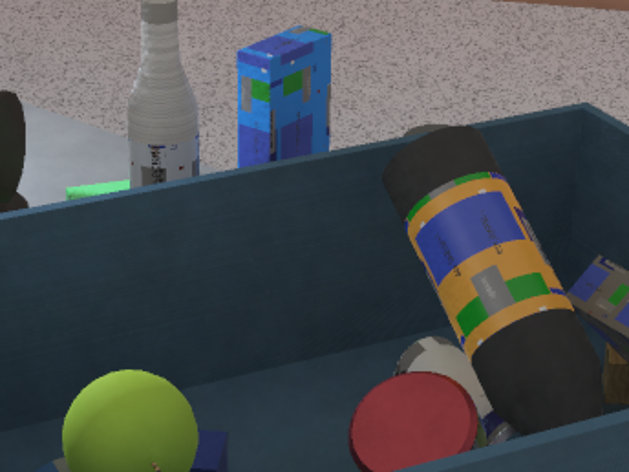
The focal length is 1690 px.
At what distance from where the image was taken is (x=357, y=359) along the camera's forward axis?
1310mm

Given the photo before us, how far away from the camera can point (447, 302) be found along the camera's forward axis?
1.132 metres

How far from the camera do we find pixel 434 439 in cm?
106.4

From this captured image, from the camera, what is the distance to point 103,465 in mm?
985

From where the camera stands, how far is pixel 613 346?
4.019 feet

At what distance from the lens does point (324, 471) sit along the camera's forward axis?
1170 millimetres

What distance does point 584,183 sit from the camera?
134.8 centimetres

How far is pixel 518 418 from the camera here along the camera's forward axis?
3.574ft

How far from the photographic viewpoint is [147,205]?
1.188m
